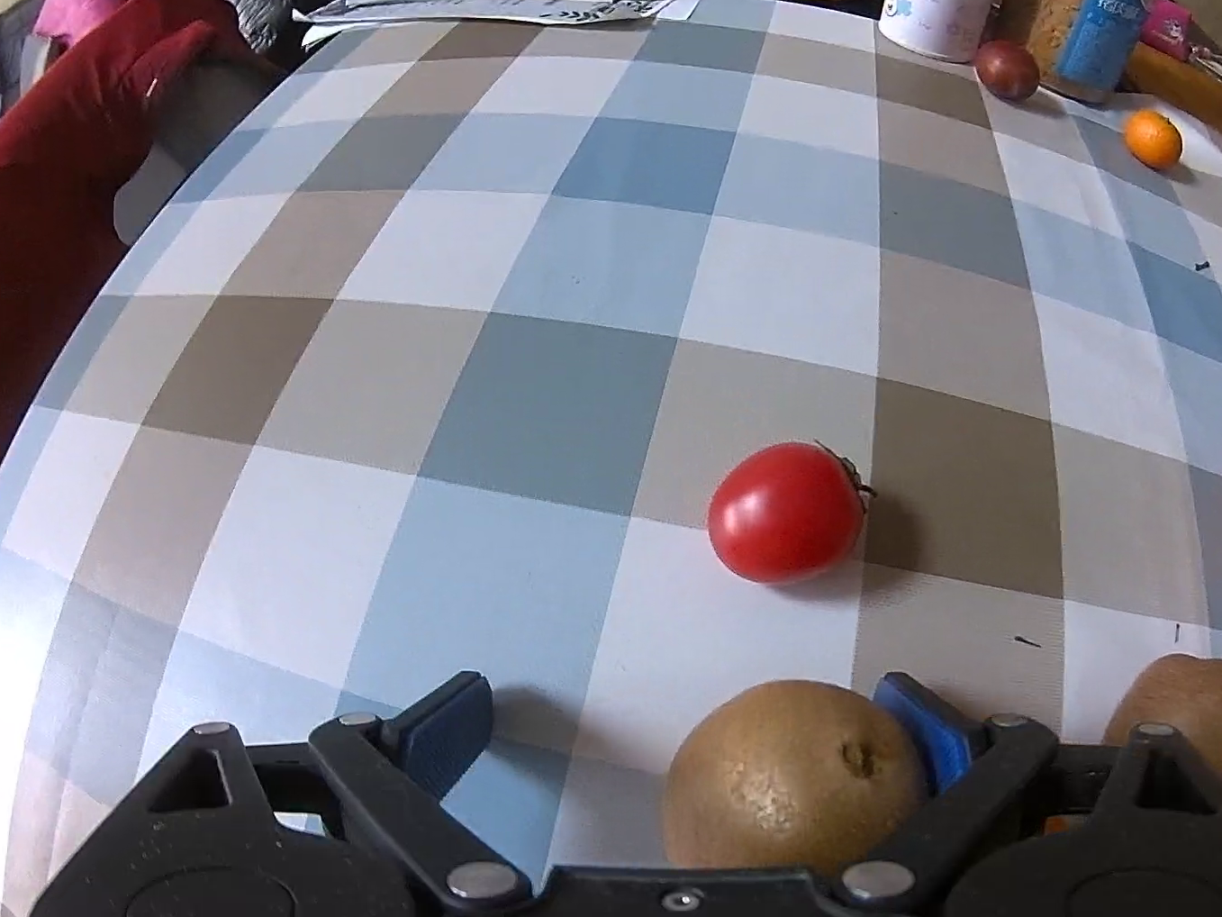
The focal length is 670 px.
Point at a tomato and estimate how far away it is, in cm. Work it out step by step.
Pixel: (784, 512)
Edges: (711, 544), (862, 480)
Size in the image = sqrt((862 - 711)**2 + (544 - 480)**2) = 164 px
Physical size ~ 4.0 cm
Distance from the camera = focal length * physical size / size in the image = 670 * 4.0 / 164 = 16.3 cm
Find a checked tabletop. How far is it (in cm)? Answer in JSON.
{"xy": [517, 317], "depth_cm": 21.0}
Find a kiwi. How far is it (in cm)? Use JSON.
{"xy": [792, 776], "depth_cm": 10.9}
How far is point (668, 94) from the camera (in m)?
0.276
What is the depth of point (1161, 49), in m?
0.376
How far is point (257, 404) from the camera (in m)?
0.194
